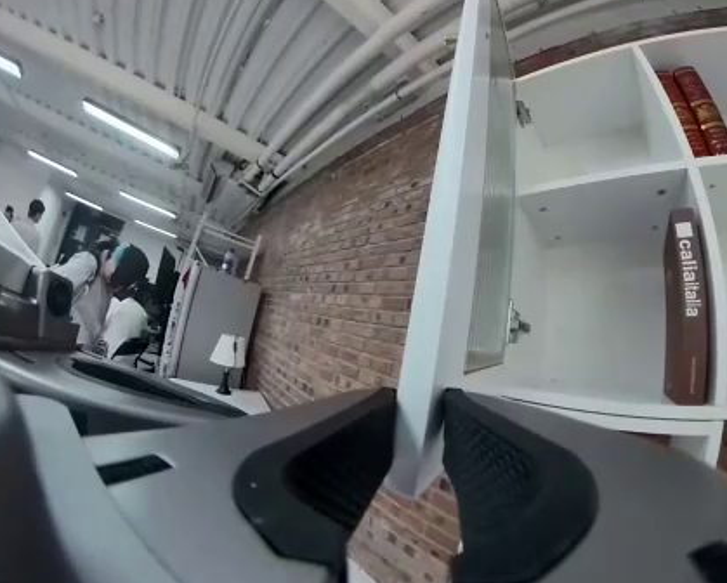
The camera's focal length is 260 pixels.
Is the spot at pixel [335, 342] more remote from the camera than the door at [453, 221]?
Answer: yes
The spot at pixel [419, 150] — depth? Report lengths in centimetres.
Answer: Roughly 113.1 centimetres from the viewpoint.
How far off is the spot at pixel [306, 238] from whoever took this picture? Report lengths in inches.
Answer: It's 74.2 inches away.
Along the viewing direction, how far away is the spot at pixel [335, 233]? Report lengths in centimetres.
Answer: 153.7 centimetres or so.
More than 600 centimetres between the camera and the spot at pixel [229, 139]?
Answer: no
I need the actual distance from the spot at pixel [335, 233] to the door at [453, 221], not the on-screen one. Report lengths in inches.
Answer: That's roughly 58.2 inches.
